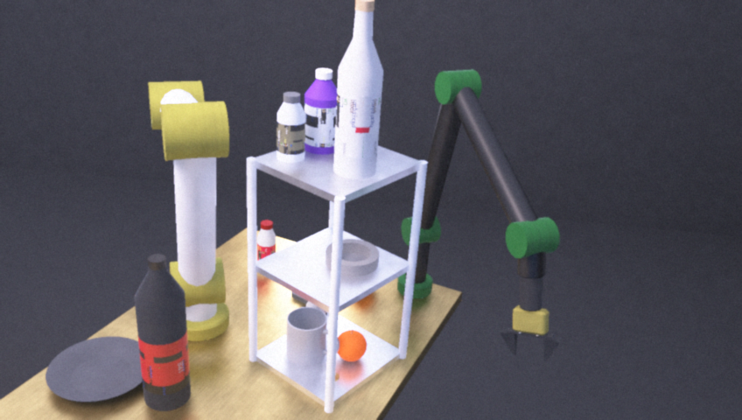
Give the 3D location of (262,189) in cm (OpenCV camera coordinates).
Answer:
(-68.3, -12.9, 438.9)

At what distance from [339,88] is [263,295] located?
0.69m

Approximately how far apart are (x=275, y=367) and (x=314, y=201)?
113.96 inches

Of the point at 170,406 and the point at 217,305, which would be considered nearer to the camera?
the point at 170,406

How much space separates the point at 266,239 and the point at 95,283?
1941 millimetres

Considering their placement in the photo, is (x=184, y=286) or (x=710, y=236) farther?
(x=710, y=236)

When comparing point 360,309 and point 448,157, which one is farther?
point 360,309

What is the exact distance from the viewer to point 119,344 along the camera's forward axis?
4.838 feet

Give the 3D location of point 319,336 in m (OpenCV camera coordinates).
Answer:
(-0.105, 0.260, 1.437)

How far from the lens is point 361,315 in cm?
165.4

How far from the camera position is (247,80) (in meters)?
4.08

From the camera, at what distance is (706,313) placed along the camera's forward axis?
3.47 meters

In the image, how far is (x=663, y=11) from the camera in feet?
12.24

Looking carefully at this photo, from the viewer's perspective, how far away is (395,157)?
4.386 ft

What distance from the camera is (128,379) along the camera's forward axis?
139.7 centimetres

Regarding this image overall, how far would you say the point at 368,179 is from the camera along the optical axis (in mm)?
1233

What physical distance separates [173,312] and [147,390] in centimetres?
18.7
